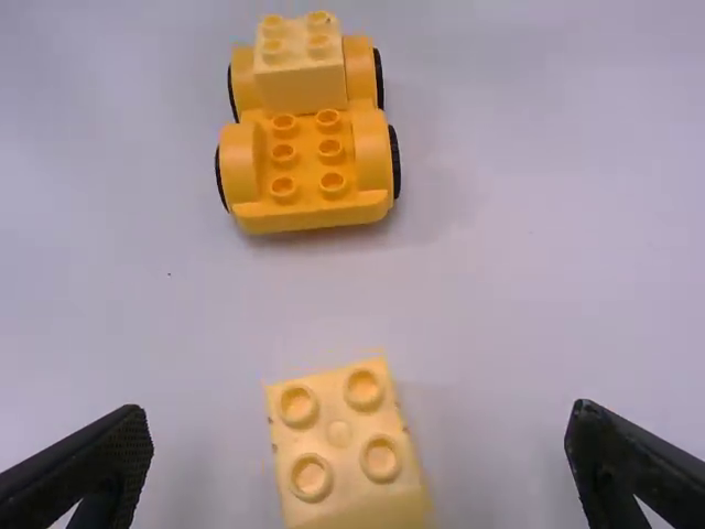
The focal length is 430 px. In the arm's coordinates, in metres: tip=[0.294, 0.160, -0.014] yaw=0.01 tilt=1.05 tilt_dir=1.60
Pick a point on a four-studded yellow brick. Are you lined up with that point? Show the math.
Four-studded yellow brick: pixel (353, 501)
Going straight down, the gripper lands at: (358, 434)
Gap right in the image ≈ -0.001 m
Gap up in the image ≈ -0.014 m
Image right, in the arm's axes = (cos(yaw), sin(yaw)) = (cos(0.01), sin(0.01)) = (1.000, 0.010)
Image up, in the arm's axes = (-sin(yaw), cos(yaw)) = (-0.010, 1.000)
Move = gap right * image right + gap up * image up = -0.001 * (1.000, 0.010) + (-0.014) * (-0.010, 1.000) = (-0.001, -0.014) m
Target = tip + move = (0.294, 0.160) + (-0.001, -0.014) = (0.293, 0.146) m
Length of the move = sqrt((-0.001)^2 + (-0.014)^2) = 0.014 m
Lined up (within 0.02 m)? 0.014 < 0.02, so yes
